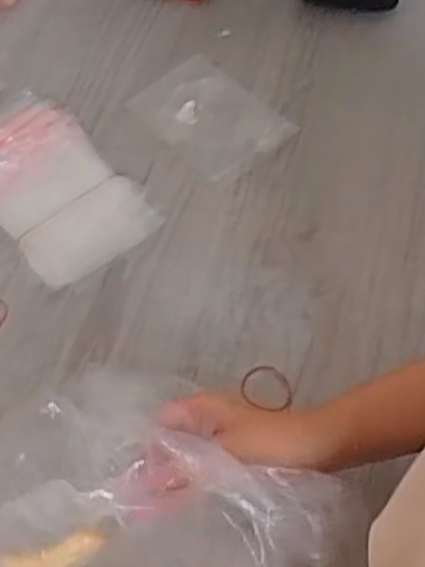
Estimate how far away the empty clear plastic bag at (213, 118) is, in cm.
73.0
